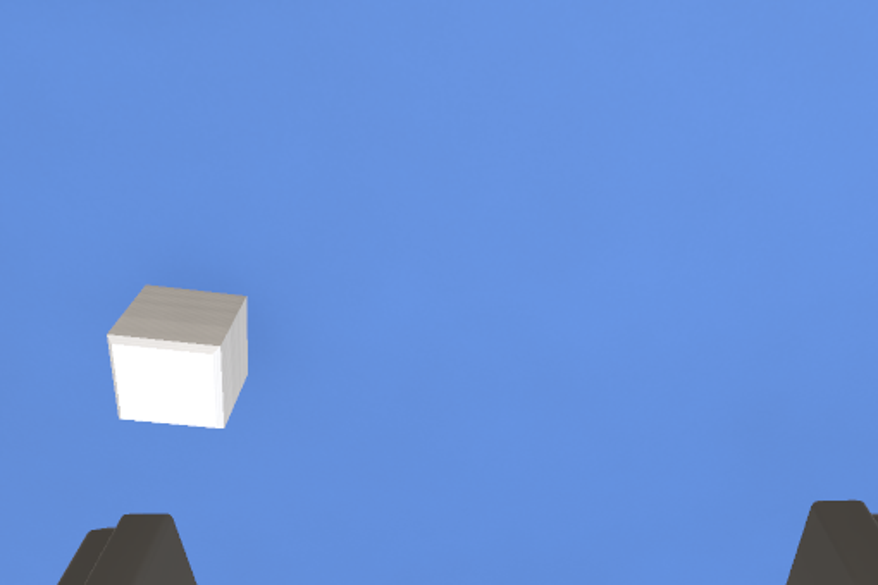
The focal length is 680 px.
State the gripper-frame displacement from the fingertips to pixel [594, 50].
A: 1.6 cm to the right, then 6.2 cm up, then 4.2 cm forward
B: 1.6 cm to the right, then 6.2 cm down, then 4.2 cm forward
A: 1.6 cm to the right, then 6.2 cm up, then 4.2 cm forward
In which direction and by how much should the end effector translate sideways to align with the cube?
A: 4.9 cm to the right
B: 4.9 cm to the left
B: 4.9 cm to the left
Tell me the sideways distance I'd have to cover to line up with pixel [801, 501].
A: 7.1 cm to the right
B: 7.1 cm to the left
A: 7.1 cm to the right
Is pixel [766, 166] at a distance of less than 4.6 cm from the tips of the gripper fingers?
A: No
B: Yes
A: No
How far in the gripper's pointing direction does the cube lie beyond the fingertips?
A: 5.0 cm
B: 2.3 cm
B: 2.3 cm
